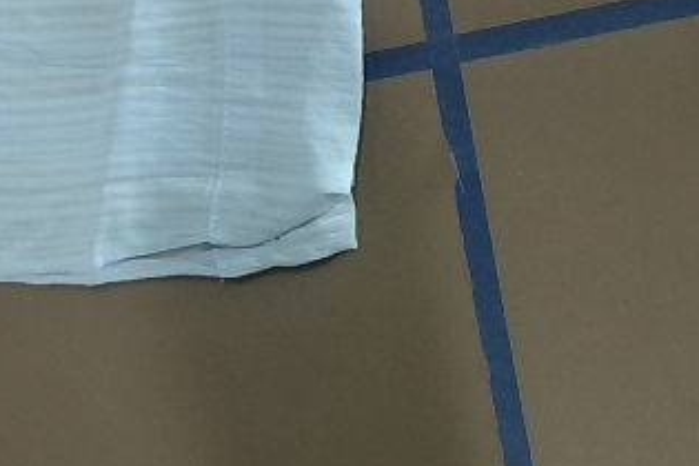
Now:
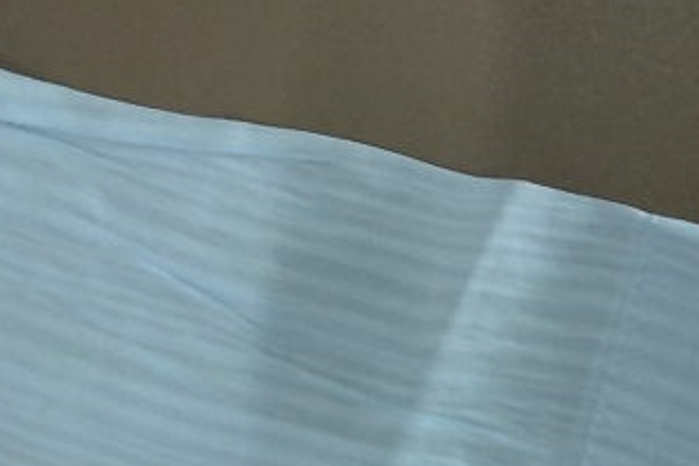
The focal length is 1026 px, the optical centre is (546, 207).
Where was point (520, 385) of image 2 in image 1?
[183, 40]
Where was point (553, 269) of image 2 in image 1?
out of view
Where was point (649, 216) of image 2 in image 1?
out of view
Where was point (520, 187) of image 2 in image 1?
out of view
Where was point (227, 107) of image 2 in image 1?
out of view
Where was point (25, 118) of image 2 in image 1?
out of view
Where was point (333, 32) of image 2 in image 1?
out of view
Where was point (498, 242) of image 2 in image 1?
out of view
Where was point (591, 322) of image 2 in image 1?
out of view
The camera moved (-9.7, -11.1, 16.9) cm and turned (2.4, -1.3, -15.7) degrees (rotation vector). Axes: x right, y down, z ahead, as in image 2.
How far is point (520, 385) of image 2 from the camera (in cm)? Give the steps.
Match in image 1: (183, 40)
Lens distortion: small
With the camera's turn undone = (183, 40) rotated by (-2.4, 1.3, 15.7) degrees = (263, -3)
Shift in y = -3 − 385 = -388 px
Pixels from centre = -3 − 207 = -210 px
Depth = (focal length × move down − pixels from centre × move ahead) / shift = (1026 × (-11.1) − (-210) × 16.9) / (-388) = (-11388.6 − (-3549)) / (-388) = -7839.6 / (-388) = 20.2 cm
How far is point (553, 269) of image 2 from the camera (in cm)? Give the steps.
Match in image 1: out of view, so can't triangulate
Depth ≈ 20.3 cm
